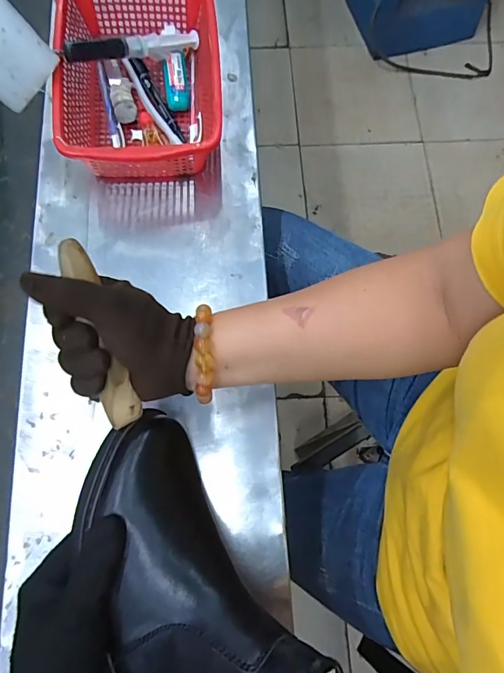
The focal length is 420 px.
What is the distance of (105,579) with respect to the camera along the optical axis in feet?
0.878

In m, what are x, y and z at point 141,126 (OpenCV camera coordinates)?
(-0.115, -0.220, 0.433)

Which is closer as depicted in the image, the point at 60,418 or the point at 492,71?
the point at 60,418

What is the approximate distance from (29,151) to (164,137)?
0.148 m

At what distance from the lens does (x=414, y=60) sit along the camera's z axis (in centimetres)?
144.6

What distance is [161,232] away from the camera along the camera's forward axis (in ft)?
1.377

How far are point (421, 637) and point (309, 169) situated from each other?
4.135 ft

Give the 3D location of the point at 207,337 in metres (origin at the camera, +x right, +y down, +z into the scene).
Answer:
(-0.030, 0.000, 0.286)

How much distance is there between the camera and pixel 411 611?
368 millimetres

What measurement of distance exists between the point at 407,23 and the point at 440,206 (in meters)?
0.609

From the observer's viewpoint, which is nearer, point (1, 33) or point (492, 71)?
point (1, 33)

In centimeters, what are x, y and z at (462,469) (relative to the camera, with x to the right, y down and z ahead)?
(10.3, 6.5, 21.4)

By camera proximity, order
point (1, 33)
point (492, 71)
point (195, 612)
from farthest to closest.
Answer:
point (492, 71) > point (1, 33) > point (195, 612)

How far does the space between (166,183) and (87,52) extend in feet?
0.439

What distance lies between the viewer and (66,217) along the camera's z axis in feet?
1.347

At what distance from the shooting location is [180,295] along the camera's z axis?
0.409 meters

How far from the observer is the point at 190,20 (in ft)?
1.473

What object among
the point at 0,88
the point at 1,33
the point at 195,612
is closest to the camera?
the point at 195,612

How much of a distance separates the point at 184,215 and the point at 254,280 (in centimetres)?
9.9

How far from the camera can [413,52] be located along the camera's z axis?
1451 mm

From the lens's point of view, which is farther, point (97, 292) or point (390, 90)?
point (390, 90)

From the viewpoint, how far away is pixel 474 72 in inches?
58.26

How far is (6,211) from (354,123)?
1.258 meters
